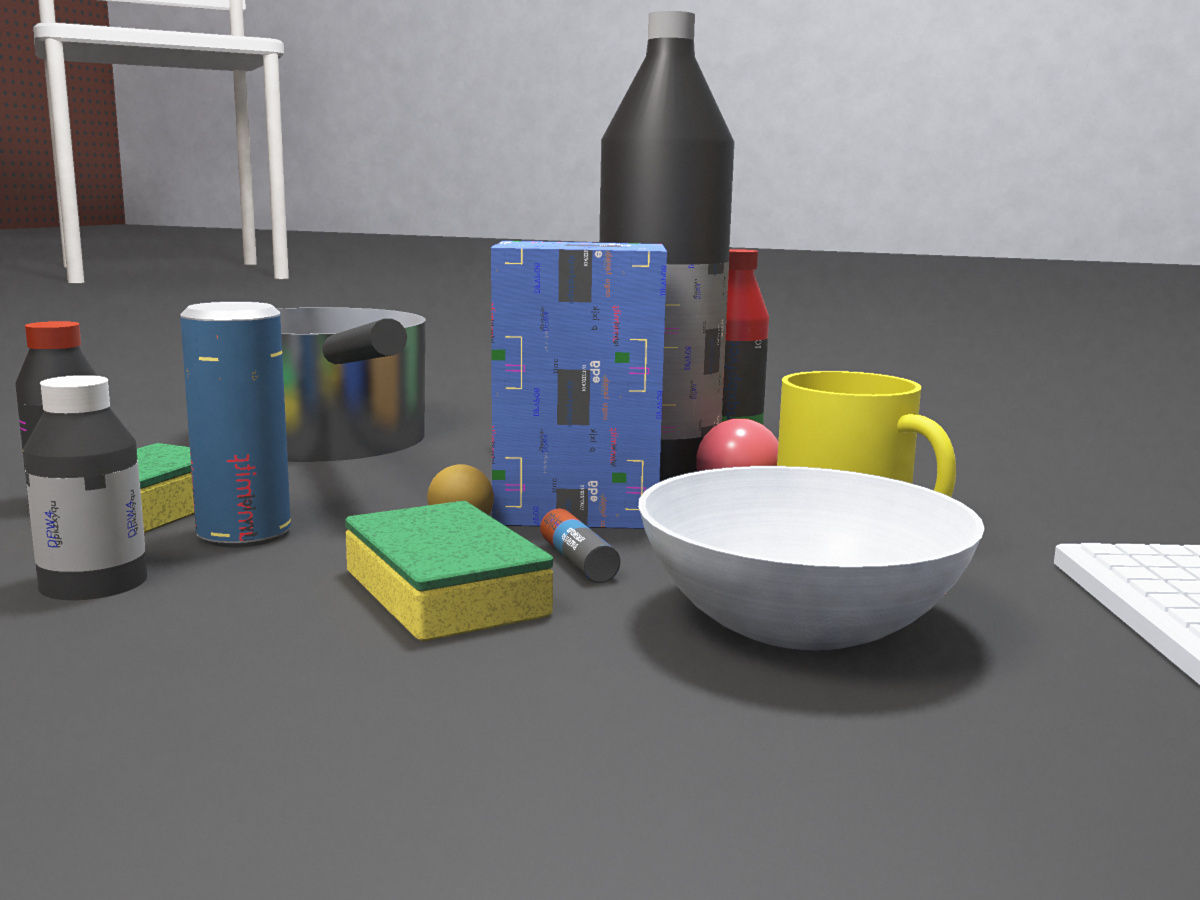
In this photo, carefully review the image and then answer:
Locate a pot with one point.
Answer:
[352,393]

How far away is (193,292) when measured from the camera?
194.2 centimetres

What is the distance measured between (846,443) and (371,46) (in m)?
3.685

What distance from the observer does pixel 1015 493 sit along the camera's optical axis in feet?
2.511

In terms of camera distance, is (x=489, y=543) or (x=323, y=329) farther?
(x=323, y=329)

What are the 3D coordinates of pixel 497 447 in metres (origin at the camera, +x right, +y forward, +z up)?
(-0.062, 0.659, 0.002)

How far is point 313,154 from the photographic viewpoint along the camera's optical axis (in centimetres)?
405.4

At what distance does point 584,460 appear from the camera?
66.0 cm

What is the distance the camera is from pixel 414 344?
84.8cm

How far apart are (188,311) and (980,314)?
1.524m

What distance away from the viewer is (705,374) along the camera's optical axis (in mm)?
729

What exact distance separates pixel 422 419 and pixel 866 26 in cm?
294.0

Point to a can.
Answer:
[236,422]

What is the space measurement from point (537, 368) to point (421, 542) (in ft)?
0.491

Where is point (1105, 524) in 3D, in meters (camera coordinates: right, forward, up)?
(0.321, 0.698, -0.047)

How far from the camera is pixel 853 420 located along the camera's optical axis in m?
0.620

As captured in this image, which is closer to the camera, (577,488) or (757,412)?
(577,488)

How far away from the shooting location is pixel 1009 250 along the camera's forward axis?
3366 millimetres

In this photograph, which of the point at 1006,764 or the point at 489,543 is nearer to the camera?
the point at 1006,764
